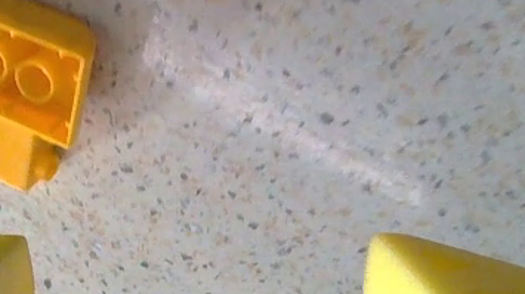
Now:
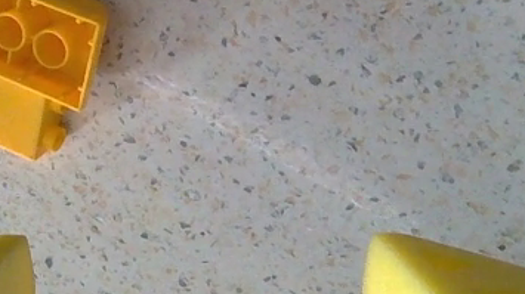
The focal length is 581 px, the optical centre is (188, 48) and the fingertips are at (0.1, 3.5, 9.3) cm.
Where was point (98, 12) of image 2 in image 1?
[84, 44]
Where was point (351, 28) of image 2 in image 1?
[367, 66]
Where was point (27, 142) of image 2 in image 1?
[17, 173]
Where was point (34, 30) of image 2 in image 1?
[16, 61]
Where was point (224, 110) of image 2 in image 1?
[227, 145]
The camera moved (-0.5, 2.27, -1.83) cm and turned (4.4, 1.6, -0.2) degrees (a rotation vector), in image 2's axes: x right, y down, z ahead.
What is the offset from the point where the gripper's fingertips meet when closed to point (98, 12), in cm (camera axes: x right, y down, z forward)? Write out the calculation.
Same point in image 1: (84, 44)
Lens distortion: small
Corrected for the turn = (84, 44) rotated by (-4.4, -1.6, 0.2) degrees = (67, 88)
Disparity in y = 88 - 12 = 76 px
Pixels from centre = 88 - 48 = 40 px
Depth = (focal length * move down - pixels from centre * move ahead) / disparity = (581 * 2.27 - 40 * (-1.83)) / 76 = (1318.87 - (-73.2)) / 76 = 1392.07 / 76 = 18.3 cm
Right of the camera = (x - centre x) * depth / focal length = (98 - 188) * 18.3 / 581 = -2.8 cm
Down from the camera = (y - centre y) * depth / focal length = (12 - 48) * 18.3 / 581 = -1.1 cm
From the fingertips = (right, down, depth) - fingertips = (-2.8, -1.1, 18.3) - (0.1, 3.5, 9.3) = (-2.9, -4.6, 9.0) cm
Would closing now pinch that exact spot? no
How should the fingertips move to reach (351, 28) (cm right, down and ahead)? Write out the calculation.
Same point in image 1: (367, 66)
Lens distortion: small
Corrected for the turn = (367, 66) rotated by (-4.4, -1.6, 0.2) degrees = (350, 111)
Disparity in y = 111 - 28 = 83 px
Pixels from centre = 111 - 48 = 63 px
Depth = (focal length * move down - pixels from centre * move ahead) / disparity = (581 * 2.27 - 63 * (-1.83)) / 83 = (1318.87 - (-115.29)) / 83 = 1434.16 / 83 = 17.3 cm
Right of the camera = (x - centre x) * depth / focal length = (351 - 188) * 17.3 / 581 = 4.9 cm
Down from the camera = (y - centre y) * depth / focal length = (28 - 48) * 17.3 / 581 = -0.6 cm
From the fingertips = (right, down, depth) - fingertips = (4.9, -0.6, 17.3) - (0.1, 3.5, 9.3) = (4.8, -4.1, 8.0) cm
Would closing now pinch that exact spot? no
